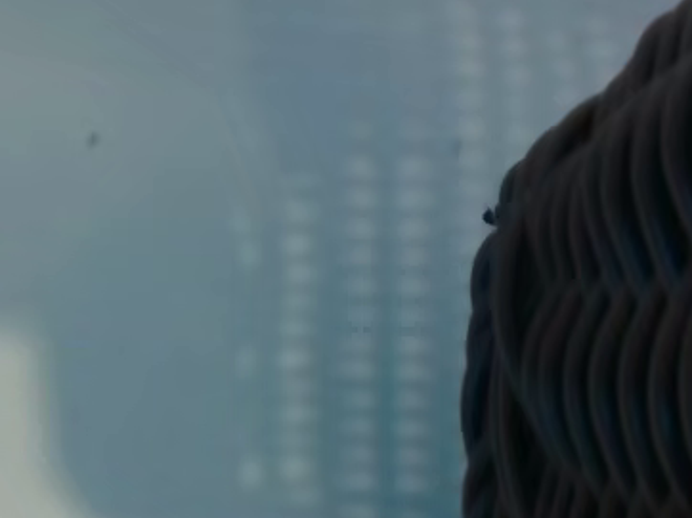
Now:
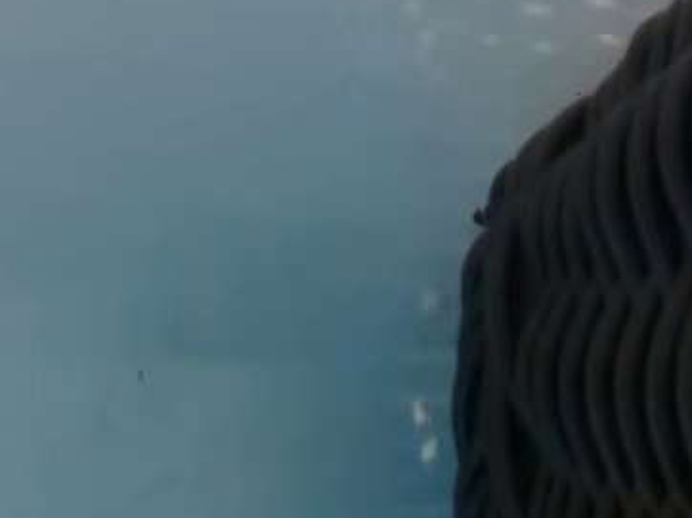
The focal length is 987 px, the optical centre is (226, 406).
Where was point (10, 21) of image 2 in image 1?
out of view
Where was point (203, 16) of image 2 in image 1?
out of view
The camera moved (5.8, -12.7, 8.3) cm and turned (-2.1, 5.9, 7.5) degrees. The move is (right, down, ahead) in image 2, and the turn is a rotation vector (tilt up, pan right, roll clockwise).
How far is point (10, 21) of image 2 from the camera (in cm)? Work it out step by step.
Same point in image 1: out of view, so can't triangulate
Estimated depth ≈ 13.8 cm
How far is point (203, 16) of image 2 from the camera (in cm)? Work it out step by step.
Same point in image 1: out of view, so can't triangulate
Estimated depth ≈ 14.6 cm
